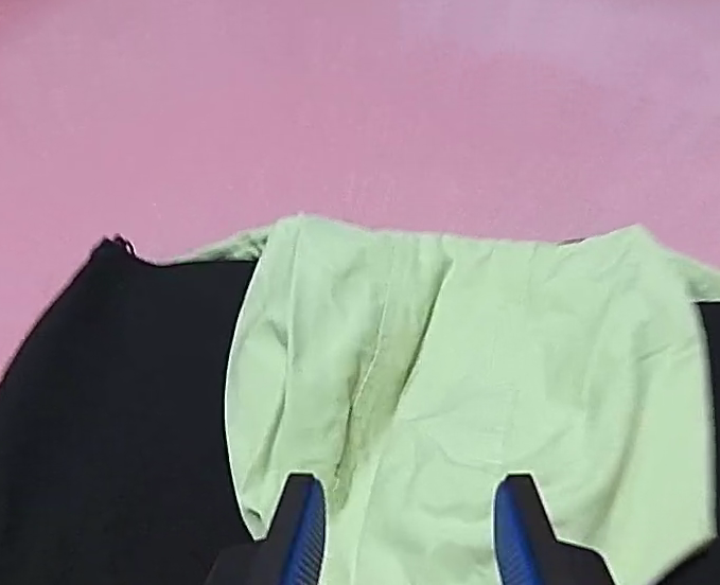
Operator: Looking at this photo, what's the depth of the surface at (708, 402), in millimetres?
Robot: Relative to the camera, the surface at (708, 402) sits at a depth of 294 millimetres.
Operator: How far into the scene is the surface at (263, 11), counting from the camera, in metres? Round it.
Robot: The depth of the surface at (263, 11) is 0.77 metres.
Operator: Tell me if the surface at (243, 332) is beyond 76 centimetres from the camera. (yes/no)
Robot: no
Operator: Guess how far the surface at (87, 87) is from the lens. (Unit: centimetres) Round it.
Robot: From where the picture was taken, the surface at (87, 87) is about 70 centimetres away.
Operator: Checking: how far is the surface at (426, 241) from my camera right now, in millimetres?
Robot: The surface at (426, 241) sits 399 millimetres from the camera.
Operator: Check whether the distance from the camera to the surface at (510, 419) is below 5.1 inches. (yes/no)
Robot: no
